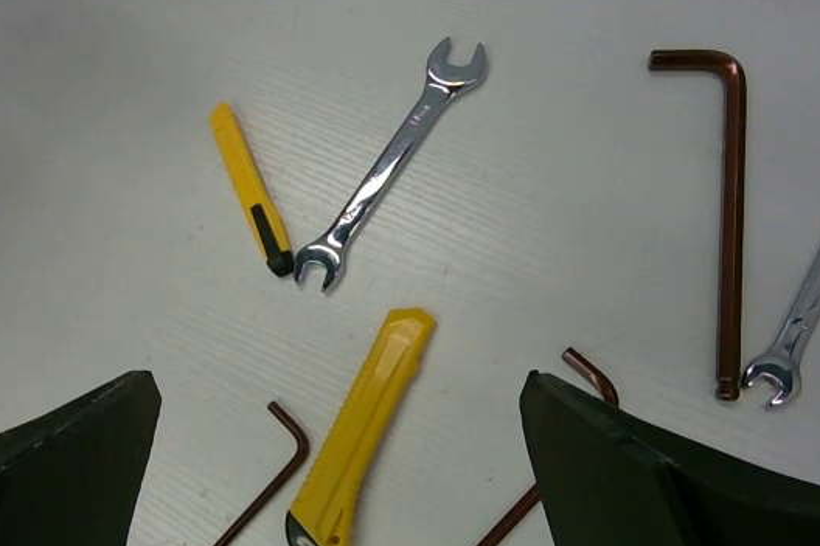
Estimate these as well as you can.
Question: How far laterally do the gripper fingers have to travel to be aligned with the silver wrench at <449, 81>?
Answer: It comes to 56 millimeters to the right.

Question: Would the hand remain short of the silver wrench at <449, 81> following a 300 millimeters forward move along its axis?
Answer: no

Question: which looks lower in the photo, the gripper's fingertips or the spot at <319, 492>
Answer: The spot at <319, 492> is lower in the photo.

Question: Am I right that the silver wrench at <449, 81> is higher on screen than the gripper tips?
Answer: Yes.

